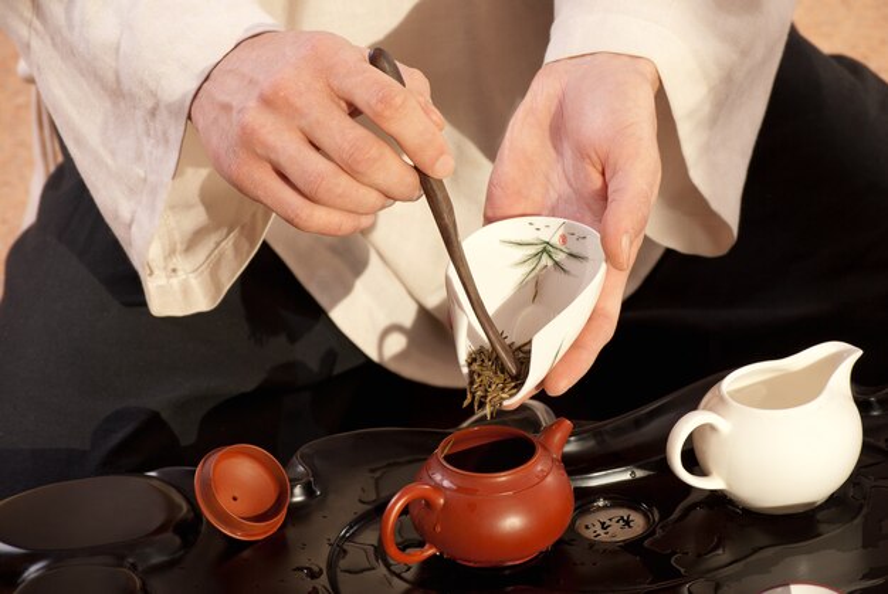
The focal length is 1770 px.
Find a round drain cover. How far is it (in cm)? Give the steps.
Pixel: (613, 520)
Endpoints: (573, 523), (653, 518)
Size in pixels = √((653 − 573)² + (523 − 518)²) = 80 px
Actual size ≈ 4.0 cm
Depth = focal length × actual size / size in pixels = 1770 × 4.0 / 80 = 88.5 cm
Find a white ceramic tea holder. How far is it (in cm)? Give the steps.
Pixel: (528, 289)
Endpoints: (467, 379), (568, 220)
Size in pixels = √((568 − 467)² + (379 − 220)²) = 188 px
Actual size ≈ 10.0 cm
Depth = focal length × actual size / size in pixels = 1770 × 10.0 / 188 = 94.1 cm
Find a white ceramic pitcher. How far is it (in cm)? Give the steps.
Pixel: (776, 431)
Endpoints: (683, 479), (851, 393)
Size in pixels = √((851 − 683)² + (479 − 393)²) = 189 px
Actual size ≈ 9.2 cm
Depth = focal length × actual size / size in pixels = 1770 × 9.2 / 189 = 86.2 cm
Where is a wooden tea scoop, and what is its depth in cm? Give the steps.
Pixel: (453, 234)
Endpoints: (379, 47), (512, 376)
Size in pixels = √((512 − 379)² + (376 − 47)²) = 355 px
Actual size ≈ 17.3 cm
Depth = focal length × actual size / size in pixels = 1770 × 17.3 / 355 = 86.3 cm
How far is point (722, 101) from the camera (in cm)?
109.5
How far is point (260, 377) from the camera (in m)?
1.145
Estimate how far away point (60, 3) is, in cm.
103.7
